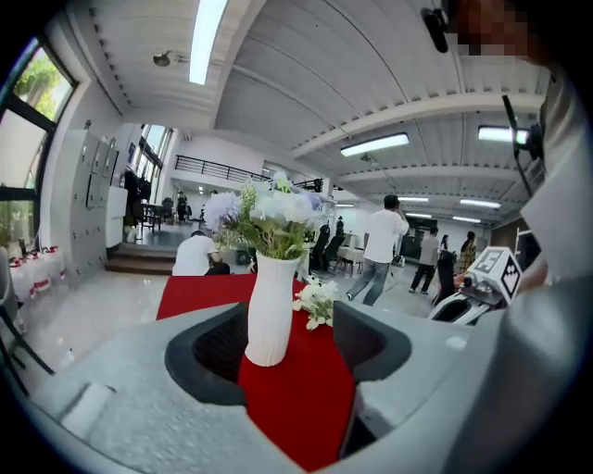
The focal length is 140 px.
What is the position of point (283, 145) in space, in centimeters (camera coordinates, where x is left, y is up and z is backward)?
(23.5, 214.2, -303.0)

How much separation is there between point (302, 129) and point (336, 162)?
148.0 cm

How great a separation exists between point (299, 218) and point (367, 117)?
2538mm

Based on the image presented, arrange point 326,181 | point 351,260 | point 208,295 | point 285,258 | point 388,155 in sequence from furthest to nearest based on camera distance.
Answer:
point 326,181 > point 351,260 > point 388,155 > point 208,295 > point 285,258

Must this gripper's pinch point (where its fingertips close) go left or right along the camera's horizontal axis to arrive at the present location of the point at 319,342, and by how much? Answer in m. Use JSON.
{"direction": "right", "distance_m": 0.063}

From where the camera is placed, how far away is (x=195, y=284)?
18.78 inches

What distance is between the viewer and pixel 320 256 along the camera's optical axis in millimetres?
2525

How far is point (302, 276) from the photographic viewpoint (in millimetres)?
2230

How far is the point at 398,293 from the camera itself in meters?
2.456

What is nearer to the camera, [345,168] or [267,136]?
[267,136]

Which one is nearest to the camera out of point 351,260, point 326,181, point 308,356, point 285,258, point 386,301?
point 285,258

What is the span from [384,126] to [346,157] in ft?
4.562

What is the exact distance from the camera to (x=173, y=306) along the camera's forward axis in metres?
0.321

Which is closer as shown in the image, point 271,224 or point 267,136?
point 271,224

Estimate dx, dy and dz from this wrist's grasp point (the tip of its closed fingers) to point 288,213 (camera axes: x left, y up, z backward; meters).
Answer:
(0.013, 0.080, -0.063)

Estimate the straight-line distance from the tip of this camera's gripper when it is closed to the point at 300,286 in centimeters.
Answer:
58.9

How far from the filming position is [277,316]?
22.5cm

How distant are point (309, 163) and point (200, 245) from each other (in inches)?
133.11

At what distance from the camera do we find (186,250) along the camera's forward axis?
126.9cm

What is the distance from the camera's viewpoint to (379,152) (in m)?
2.453

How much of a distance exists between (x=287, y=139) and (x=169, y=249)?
3356mm

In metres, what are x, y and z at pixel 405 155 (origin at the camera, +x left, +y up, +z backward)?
(-2.384, 1.677, -2.266)

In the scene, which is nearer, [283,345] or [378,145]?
[283,345]

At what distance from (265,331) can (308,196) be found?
0.781ft

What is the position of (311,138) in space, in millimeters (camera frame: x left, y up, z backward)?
(-397, 2029, -2589)

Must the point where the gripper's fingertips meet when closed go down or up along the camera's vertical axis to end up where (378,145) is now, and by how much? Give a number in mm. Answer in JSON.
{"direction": "up", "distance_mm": 1466}

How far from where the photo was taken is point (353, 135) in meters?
2.145
